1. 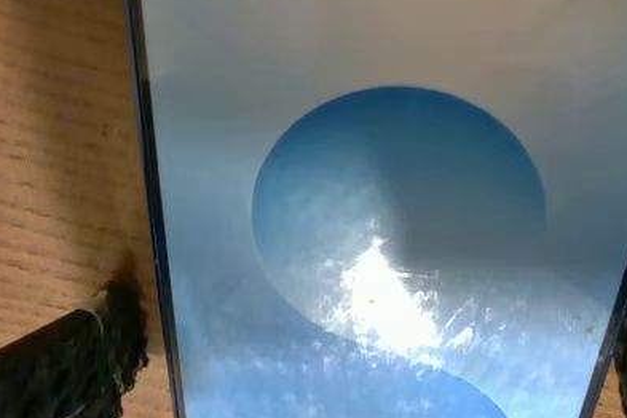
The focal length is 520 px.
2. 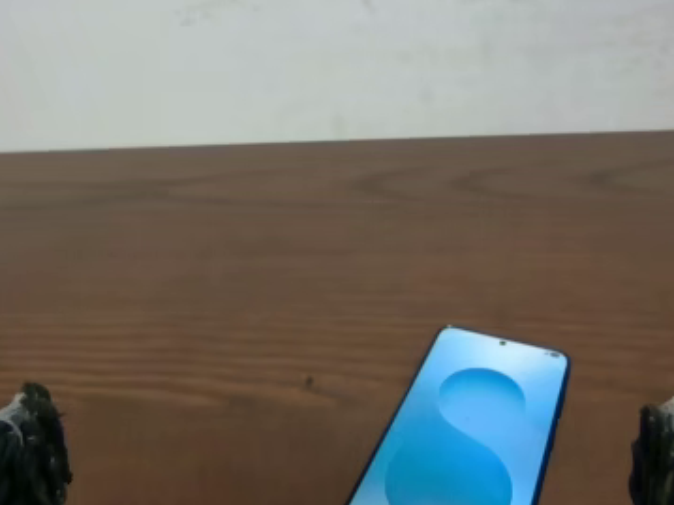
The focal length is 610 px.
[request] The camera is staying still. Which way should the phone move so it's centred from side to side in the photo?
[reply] left
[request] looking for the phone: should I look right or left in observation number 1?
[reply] right
